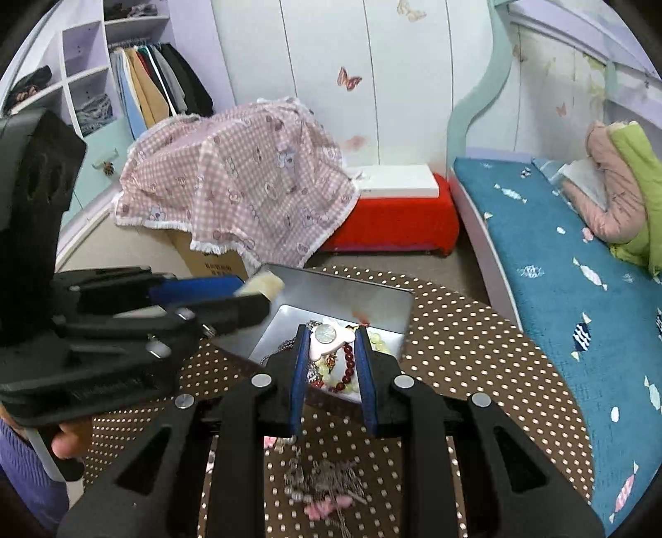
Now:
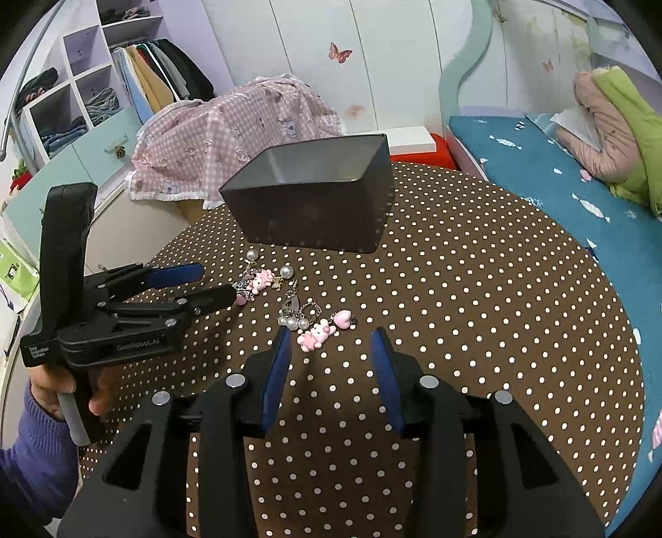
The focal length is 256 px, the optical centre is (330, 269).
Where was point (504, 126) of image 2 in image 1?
[510, 173]
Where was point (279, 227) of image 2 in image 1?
hidden
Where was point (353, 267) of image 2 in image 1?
[358, 440]
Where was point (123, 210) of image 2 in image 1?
[108, 235]
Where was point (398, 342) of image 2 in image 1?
[391, 515]
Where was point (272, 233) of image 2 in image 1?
hidden
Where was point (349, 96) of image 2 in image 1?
[354, 126]
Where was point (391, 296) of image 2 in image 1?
[391, 476]
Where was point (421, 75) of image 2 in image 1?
[431, 111]
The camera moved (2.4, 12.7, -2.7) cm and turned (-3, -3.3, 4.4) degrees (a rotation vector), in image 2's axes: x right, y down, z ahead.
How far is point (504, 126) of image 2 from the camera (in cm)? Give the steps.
Match in image 1: (510, 173)
Lens distortion: too large to triangulate
Depth by eye ≈ 94.0 cm
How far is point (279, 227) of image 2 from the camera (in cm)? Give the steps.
Match in image 1: hidden, so can't triangulate
Depth by eye ≈ 22.7 cm
